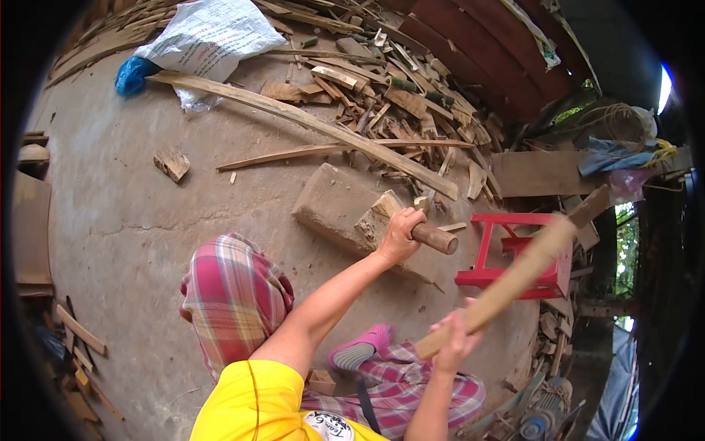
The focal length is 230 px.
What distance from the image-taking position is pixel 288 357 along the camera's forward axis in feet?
0.743

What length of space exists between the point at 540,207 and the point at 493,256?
0.590 metres

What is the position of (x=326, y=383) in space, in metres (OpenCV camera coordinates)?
(-0.080, 0.410, 0.479)

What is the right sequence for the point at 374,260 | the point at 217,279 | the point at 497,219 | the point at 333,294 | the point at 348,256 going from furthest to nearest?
1. the point at 497,219
2. the point at 348,256
3. the point at 374,260
4. the point at 333,294
5. the point at 217,279

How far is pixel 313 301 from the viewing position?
326 millimetres

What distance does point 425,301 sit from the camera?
0.838m

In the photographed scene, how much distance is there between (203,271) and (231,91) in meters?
0.653

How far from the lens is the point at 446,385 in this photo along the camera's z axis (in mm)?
273

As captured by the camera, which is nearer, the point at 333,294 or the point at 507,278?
the point at 507,278

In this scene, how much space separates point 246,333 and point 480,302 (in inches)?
11.90

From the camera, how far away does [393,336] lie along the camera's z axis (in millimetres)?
755

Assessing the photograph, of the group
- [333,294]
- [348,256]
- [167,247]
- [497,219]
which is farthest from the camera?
[497,219]

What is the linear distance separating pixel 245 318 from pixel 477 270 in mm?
887

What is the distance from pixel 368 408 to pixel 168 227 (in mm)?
697

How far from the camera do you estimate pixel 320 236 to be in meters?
0.674

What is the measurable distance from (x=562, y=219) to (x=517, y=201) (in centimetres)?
127.2

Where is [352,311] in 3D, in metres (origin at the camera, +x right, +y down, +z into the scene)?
(-0.015, 0.280, 0.699)

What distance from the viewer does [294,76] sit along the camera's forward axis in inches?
28.98

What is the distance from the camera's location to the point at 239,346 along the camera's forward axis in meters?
0.211

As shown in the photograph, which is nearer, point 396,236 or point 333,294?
point 333,294

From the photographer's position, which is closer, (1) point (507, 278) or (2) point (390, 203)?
(1) point (507, 278)

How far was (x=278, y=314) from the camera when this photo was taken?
0.272 metres

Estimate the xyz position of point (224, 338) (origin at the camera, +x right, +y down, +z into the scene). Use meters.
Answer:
(-0.148, 0.125, 0.196)
